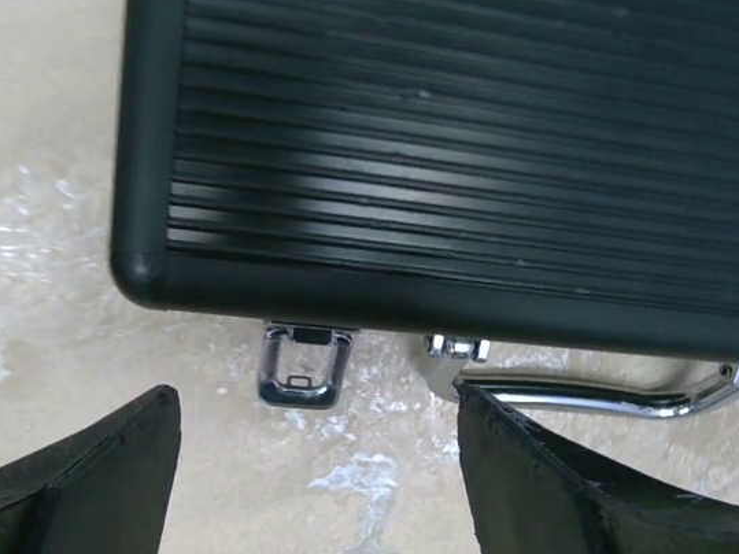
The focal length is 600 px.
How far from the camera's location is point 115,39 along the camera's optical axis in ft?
0.59

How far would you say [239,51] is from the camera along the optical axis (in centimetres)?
12.7

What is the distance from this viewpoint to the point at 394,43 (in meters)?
0.13

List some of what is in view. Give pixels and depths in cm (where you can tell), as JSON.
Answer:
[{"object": "metal latch", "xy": [303, 369]}, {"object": "chrome handle", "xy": [612, 399], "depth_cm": 22.3}]

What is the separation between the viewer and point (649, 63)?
14.5cm

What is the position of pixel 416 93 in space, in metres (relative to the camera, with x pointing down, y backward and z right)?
(-0.041, -0.136, 0.010)

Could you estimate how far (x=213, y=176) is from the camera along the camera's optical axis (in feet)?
0.43

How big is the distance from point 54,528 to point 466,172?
4.29 inches

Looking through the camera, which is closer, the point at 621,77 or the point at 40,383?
the point at 621,77

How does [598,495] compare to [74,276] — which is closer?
[598,495]

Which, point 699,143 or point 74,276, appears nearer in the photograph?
point 699,143

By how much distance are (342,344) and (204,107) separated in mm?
72

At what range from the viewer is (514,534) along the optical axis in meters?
0.10

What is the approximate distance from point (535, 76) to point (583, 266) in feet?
0.15

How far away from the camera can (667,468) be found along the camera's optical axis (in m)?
0.24

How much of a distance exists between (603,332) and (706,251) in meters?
0.03

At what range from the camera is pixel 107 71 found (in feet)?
0.59

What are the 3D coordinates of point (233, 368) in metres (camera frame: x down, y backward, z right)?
(0.032, -0.204, -0.048)
